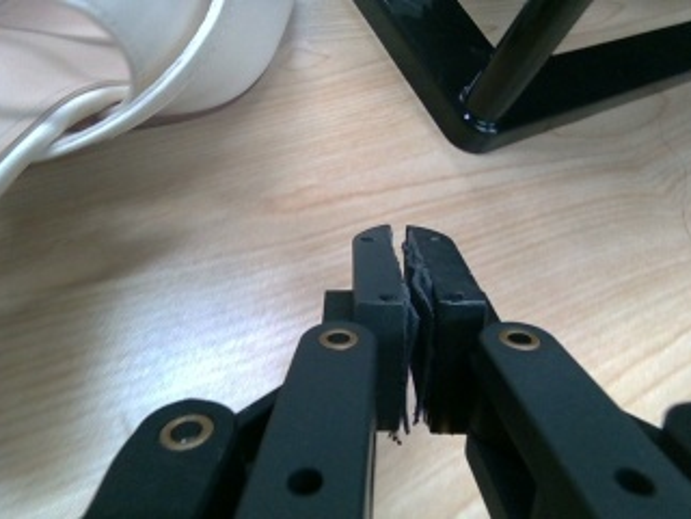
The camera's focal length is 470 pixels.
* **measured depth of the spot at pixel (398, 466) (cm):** 12.6
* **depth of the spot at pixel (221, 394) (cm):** 12.3
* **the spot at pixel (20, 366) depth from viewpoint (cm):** 11.5
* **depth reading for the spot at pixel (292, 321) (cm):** 13.7
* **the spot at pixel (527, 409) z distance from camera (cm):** 5.8
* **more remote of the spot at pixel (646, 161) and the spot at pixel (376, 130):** spot at pixel (646, 161)
